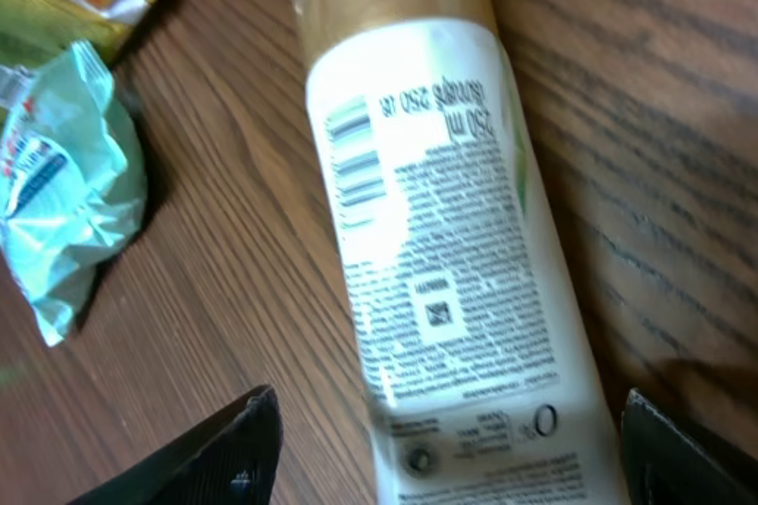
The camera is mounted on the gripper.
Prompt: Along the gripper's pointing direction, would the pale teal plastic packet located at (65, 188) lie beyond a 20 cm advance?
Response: no

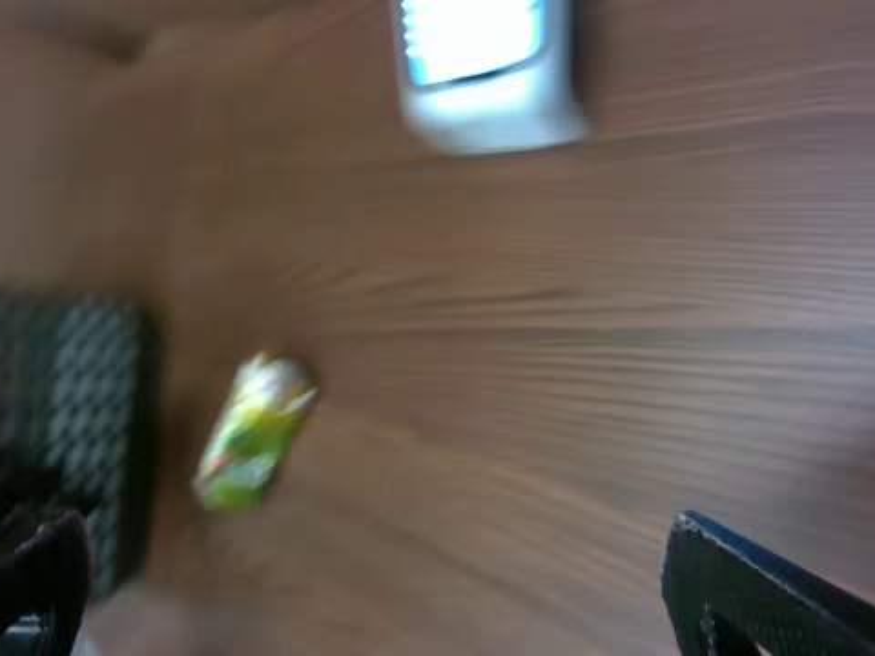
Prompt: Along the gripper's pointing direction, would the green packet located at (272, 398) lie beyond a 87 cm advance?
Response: no

